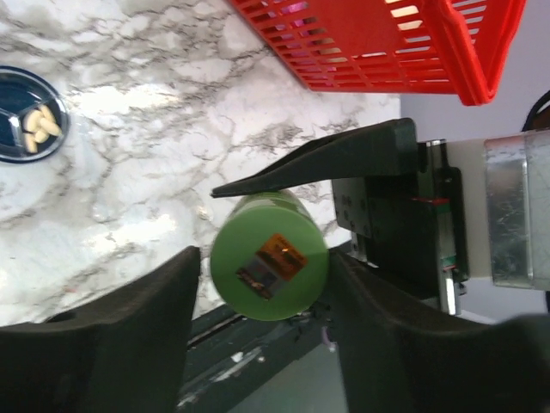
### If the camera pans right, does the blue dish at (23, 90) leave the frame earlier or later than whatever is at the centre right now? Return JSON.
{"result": "earlier"}

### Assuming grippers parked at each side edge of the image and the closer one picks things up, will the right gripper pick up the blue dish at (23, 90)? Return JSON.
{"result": "no"}

